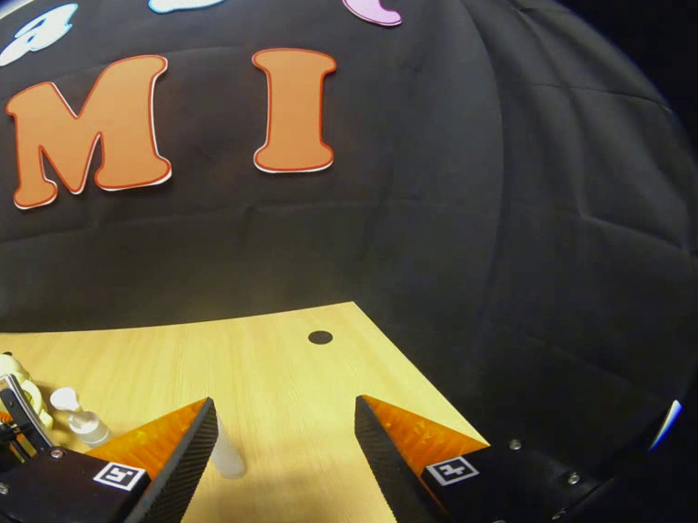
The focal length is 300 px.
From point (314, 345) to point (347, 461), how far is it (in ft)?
1.008

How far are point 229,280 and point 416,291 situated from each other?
0.518m

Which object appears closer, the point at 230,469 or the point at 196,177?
the point at 230,469

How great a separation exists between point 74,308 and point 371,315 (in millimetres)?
799

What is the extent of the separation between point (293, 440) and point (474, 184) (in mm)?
689

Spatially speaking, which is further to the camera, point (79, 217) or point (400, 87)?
point (400, 87)

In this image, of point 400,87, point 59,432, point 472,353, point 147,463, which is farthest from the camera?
point 472,353

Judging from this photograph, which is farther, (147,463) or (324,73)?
(324,73)

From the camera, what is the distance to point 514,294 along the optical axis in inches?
25.24

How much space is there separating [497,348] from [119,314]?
0.960 m

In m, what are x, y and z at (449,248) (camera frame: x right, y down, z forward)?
(0.266, -0.041, 0.745)

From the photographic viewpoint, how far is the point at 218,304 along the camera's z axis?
625mm

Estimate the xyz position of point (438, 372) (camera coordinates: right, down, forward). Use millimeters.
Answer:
(303, 384, 854)

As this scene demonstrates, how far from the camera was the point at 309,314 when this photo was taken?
0.719 m

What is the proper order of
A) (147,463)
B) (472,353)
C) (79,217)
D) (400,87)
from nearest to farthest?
(147,463), (79,217), (400,87), (472,353)

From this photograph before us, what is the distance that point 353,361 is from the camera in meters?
0.551

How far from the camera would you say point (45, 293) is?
0.399 meters

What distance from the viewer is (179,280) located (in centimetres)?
55.3

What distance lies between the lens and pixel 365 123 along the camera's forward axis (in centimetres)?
56.8

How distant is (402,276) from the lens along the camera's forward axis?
81.8 centimetres

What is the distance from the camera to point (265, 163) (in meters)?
0.518

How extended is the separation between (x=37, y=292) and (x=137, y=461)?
71.2 centimetres

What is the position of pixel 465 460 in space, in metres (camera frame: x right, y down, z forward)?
(0.046, 0.073, 0.072)
